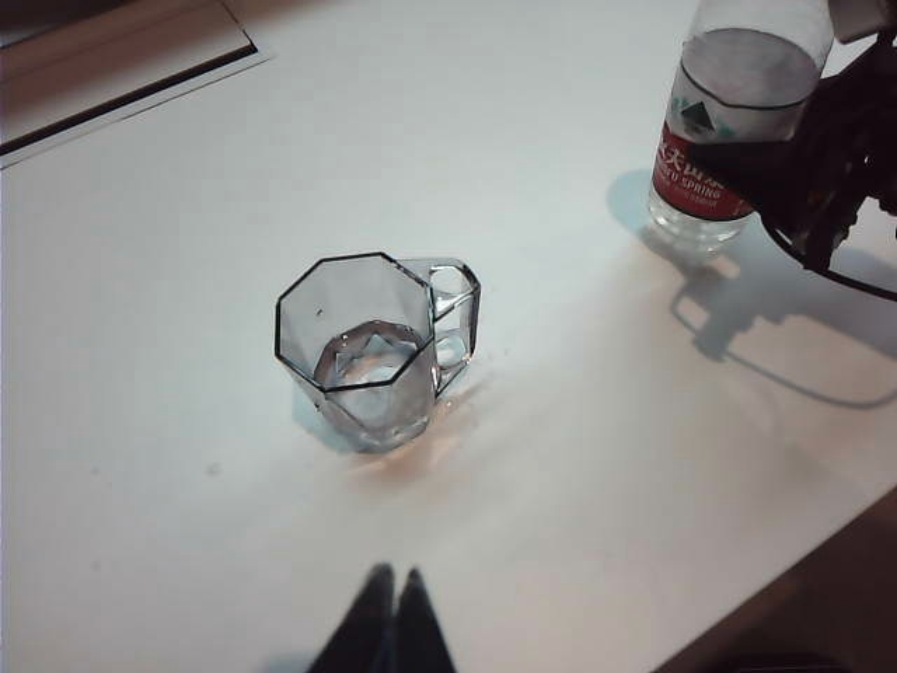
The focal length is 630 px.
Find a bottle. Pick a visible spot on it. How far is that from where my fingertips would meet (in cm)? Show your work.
Where the fingertips would meet: pixel (398, 593), depth ≈ 9.5 cm
Bottle: pixel (754, 55), depth ≈ 31.3 cm
Ahead = object depth − fingertip depth = 31.3 − 9.5 = 21.8 cm
Right of the fingertips ≈ 15.3 cm
Down from the fingertips ≈ -17.6 cm
Total distance = √(ahead² + right² + down²) = √(21.8² + 15.3² + (-17.6)²) = 31.9 cm
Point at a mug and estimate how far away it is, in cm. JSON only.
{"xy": [374, 330], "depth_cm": 38.4}
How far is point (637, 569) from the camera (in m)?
0.35
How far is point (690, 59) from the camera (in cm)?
34.0
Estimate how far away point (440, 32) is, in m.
0.57
